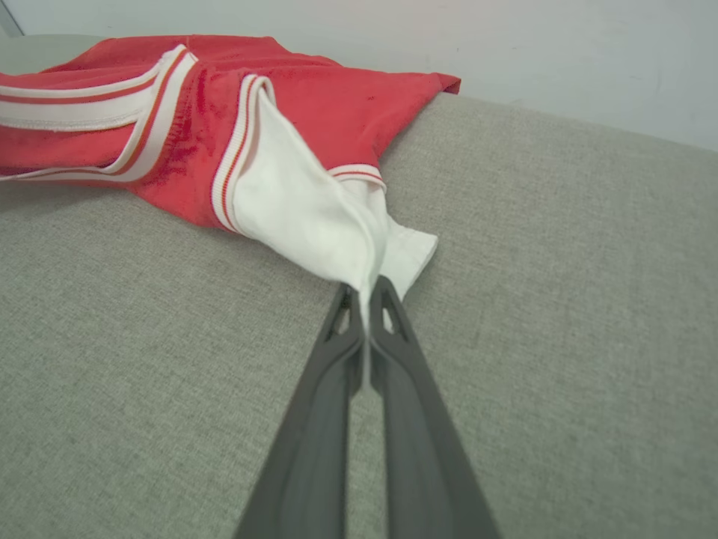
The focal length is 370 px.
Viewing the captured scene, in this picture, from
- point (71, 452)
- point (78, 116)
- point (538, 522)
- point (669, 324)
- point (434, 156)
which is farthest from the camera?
point (434, 156)

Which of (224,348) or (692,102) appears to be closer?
(224,348)

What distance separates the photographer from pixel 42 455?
14.8 cm

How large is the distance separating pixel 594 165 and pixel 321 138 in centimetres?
19.0

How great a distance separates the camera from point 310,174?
132 millimetres

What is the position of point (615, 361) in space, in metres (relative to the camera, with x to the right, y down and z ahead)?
(0.116, 0.041, 0.161)

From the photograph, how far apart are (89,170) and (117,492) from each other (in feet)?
0.564

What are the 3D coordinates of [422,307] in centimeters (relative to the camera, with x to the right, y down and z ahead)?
(3.1, 1.8, 17.8)

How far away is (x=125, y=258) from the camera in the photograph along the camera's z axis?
0.202m

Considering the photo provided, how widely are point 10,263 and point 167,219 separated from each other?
9.2 cm

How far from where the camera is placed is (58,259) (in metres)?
0.205

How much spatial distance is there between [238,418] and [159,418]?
0.111 ft

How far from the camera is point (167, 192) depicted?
0.212m

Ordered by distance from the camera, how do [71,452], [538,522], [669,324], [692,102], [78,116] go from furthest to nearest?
[692,102] > [78,116] > [669,324] > [71,452] > [538,522]

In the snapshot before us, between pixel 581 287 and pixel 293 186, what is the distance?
0.152 m

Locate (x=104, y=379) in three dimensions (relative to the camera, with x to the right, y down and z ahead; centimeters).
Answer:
(-11.5, 5.0, 16.4)

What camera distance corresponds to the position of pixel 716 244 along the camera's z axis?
203 mm

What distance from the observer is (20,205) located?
0.234 m

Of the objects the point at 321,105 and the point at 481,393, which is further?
the point at 321,105

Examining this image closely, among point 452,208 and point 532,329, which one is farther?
point 452,208

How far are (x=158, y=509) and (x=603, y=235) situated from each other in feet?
0.829

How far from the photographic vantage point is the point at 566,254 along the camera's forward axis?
197 millimetres

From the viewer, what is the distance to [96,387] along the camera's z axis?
0.162 m
